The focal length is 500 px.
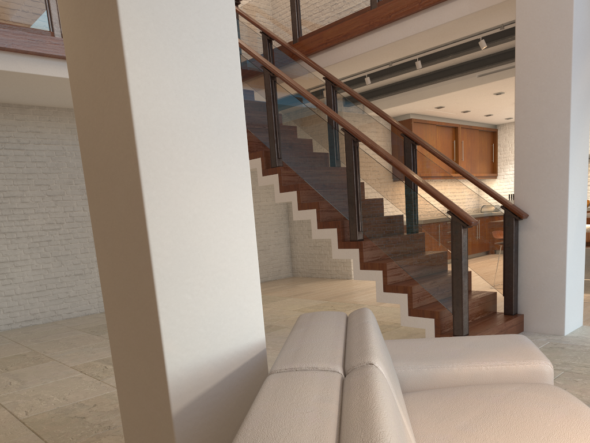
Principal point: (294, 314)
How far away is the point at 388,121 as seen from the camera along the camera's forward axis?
5060 millimetres

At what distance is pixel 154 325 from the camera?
1.71m

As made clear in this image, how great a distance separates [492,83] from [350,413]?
24.5 ft

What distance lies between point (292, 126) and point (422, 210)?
167 centimetres

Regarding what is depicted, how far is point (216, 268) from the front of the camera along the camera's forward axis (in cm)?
181

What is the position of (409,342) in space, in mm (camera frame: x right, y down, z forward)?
(578, 139, 2525)

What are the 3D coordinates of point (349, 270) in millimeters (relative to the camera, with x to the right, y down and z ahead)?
(968, -799, 8928)

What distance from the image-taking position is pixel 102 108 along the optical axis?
168 cm

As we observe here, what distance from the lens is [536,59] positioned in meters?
4.07

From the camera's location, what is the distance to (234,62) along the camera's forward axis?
1.79 m

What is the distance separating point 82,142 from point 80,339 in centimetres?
430

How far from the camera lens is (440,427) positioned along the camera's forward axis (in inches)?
70.2

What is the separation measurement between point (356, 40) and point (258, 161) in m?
1.78

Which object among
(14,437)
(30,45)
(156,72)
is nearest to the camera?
(156,72)

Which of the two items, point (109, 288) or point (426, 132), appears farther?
point (426, 132)

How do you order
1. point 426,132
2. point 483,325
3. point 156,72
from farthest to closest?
point 426,132, point 483,325, point 156,72

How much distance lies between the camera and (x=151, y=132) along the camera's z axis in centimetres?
160

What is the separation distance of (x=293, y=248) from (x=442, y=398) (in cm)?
803

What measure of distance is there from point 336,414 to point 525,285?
3.87m

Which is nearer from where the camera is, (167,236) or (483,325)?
(167,236)

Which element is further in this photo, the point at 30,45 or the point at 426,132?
the point at 426,132

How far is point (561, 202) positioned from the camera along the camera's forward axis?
13.6 ft

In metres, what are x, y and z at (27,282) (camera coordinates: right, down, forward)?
(-3.59, -0.44, 6.74)
